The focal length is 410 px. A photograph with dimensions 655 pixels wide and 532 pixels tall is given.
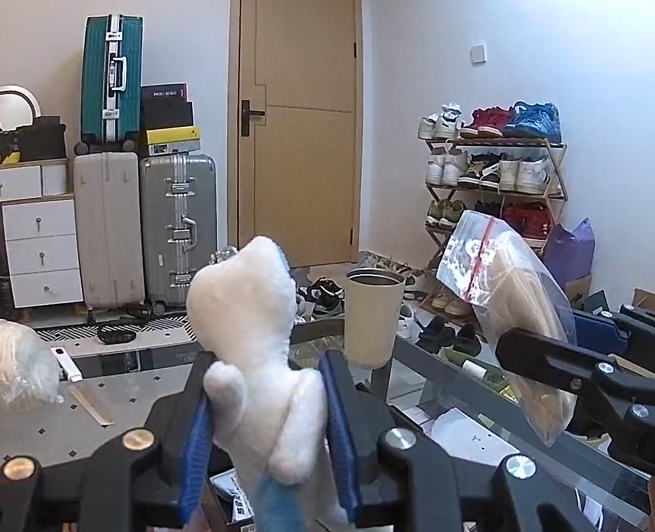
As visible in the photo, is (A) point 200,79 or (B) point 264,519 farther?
(A) point 200,79

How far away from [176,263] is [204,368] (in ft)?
5.644

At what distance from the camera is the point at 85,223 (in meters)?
1.477

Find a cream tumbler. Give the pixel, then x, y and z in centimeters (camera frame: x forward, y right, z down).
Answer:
[371,317], at (52.7, 5.8, 6.7)

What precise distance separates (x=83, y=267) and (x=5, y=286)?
40.6cm

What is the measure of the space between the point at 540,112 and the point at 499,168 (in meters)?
0.296

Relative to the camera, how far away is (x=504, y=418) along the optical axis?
439mm

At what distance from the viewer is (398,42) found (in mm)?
2234

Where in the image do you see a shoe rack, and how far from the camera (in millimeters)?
(497, 189), 1513 millimeters

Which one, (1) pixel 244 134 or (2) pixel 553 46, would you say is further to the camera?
(1) pixel 244 134

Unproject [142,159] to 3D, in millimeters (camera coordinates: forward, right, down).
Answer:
(1624, -815, -479)

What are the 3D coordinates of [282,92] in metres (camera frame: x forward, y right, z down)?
(2.254, -0.247, -1.037)

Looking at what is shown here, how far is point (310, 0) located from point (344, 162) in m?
1.098

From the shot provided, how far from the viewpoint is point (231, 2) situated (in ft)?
6.373

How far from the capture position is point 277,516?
99 mm

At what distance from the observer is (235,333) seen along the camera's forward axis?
0.374ft

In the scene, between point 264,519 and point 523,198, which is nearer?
point 264,519

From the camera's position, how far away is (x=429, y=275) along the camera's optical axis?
205.0 centimetres

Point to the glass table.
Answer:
(469, 386)

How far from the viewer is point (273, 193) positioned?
240.1cm
